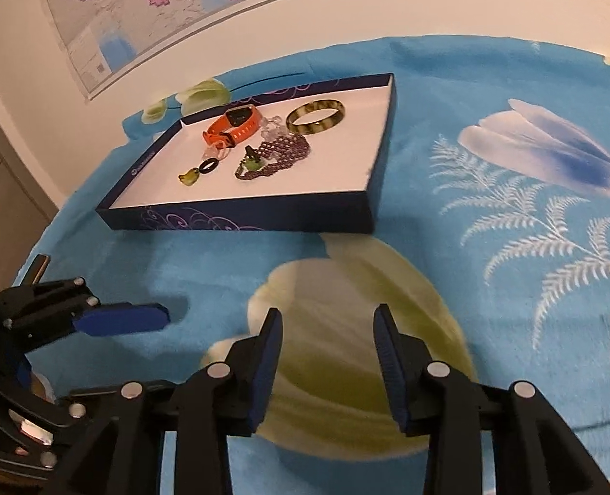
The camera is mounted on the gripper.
Question: I'm trying to tell which is farther from the camera, the surface at (545, 338) or the surface at (449, 127).
Answer: the surface at (449, 127)

Question: Relative to the surface at (267, 350), how far back does the surface at (248, 313) sit, in cm?
Answer: roughly 6.6 centimeters

Question: Checking: how far is the surface at (475, 167) from my camera right now, in cm?
Answer: roughly 17.3 centimeters

Question: How far is the surface at (277, 239) away from the surface at (475, 167), in cm?
Answer: roughly 14.4 centimeters

Question: Is the surface at (277, 239) nearer the camera than the surface at (481, 235) is? Write 1 for yes and 0 for no.
Answer: 0

